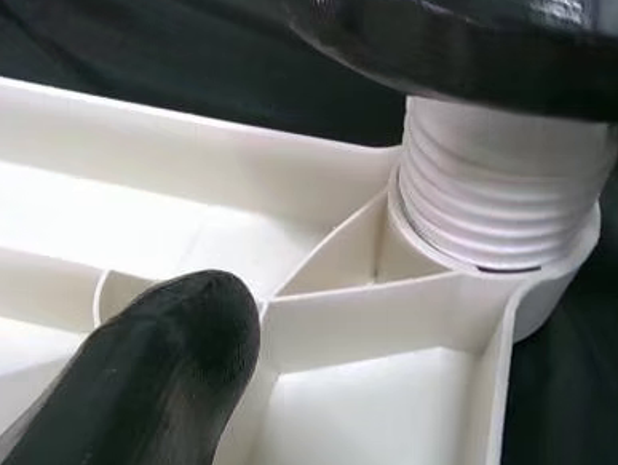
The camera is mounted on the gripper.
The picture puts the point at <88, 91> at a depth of 27.2 cm.
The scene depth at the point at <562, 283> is 17.7 cm.
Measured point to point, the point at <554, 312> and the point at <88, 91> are 19.8 cm apart.
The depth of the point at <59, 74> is 27.7 cm.
